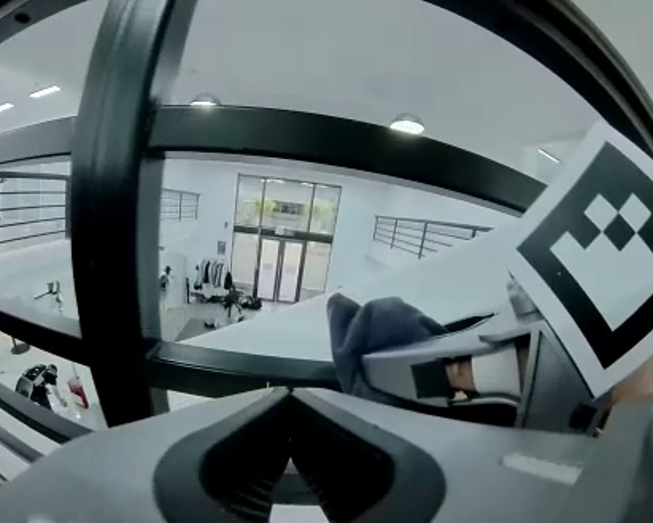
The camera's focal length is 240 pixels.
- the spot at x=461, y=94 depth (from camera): 3.28 metres
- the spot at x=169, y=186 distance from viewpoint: 5.32 metres
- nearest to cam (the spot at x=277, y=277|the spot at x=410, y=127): the spot at x=410, y=127
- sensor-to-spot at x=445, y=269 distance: 1.85 metres
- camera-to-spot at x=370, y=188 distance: 7.86 metres
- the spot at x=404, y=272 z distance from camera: 1.81 metres
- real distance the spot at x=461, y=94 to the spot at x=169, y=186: 6.58 metres
